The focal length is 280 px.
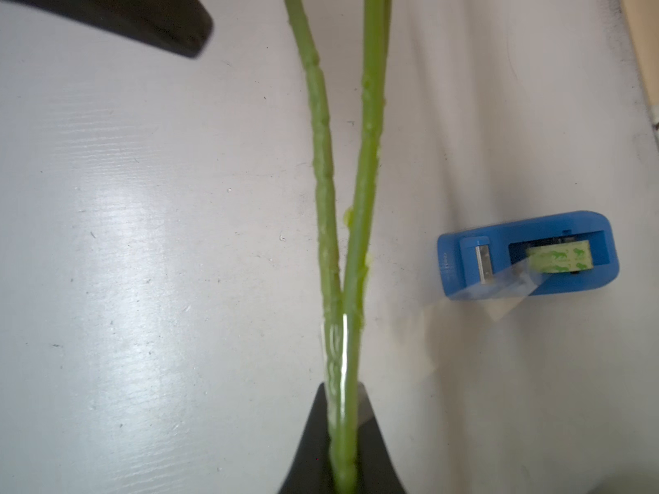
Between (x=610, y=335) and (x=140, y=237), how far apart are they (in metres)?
0.40

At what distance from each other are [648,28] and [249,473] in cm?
54.2

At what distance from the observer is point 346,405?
71 mm

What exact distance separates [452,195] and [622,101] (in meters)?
0.22

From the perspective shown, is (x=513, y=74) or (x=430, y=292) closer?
(x=430, y=292)

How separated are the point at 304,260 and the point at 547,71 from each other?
0.955 ft

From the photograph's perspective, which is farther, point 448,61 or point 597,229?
point 448,61

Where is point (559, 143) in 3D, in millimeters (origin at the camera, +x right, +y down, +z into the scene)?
(219, -92, 254)

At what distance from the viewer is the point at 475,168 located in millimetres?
240

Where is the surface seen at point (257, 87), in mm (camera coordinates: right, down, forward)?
(-59, -122, 226)

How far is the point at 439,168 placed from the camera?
0.24 meters

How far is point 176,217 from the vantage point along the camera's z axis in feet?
0.69

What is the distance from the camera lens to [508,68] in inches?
10.04

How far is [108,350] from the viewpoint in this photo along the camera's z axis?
0.651 ft

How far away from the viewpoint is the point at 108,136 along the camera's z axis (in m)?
0.21

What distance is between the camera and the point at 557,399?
231 millimetres

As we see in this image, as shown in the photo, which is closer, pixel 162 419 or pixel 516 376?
pixel 162 419

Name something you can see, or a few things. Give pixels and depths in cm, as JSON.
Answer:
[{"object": "blue dispenser", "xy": [527, 257], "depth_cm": 19.5}]
